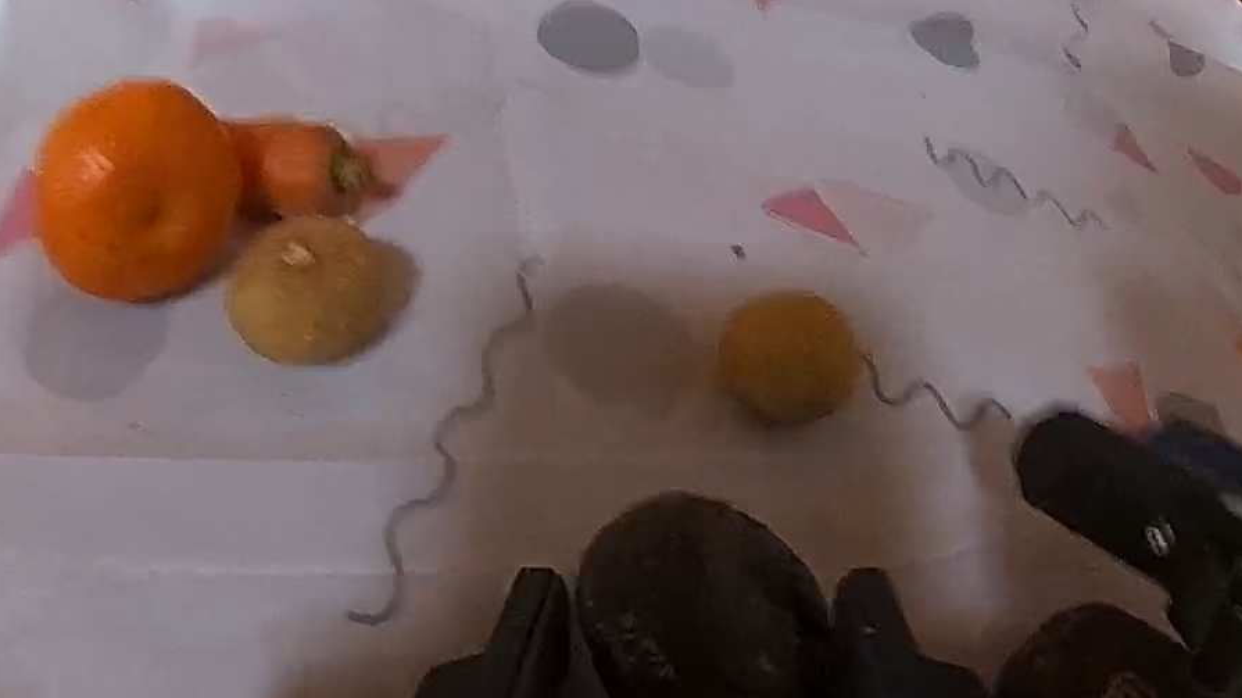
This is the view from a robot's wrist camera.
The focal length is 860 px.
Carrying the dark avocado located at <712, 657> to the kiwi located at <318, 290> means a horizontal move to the left in the frame.
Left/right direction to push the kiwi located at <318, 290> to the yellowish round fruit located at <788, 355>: right.
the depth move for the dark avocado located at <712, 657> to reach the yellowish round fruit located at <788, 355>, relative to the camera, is farther
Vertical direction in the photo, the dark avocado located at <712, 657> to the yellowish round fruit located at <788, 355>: up.
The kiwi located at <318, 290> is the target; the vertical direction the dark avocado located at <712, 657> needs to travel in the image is up.
